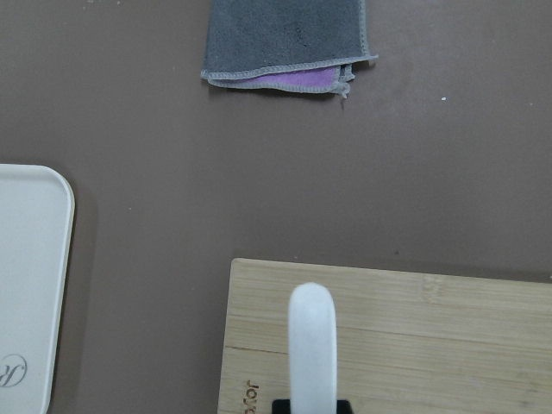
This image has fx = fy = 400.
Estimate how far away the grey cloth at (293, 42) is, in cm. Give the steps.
Actual size ~ 12.9 cm
Edges: (207, 42), (366, 42)
Apparent size = 366 - 207 = 159 px
Distance = focal length * actual size / apparent size = 400 * 12.9 / 159 = 32.5 cm
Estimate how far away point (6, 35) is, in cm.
37.1
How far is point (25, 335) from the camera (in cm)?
33.1
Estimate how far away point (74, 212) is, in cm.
34.0
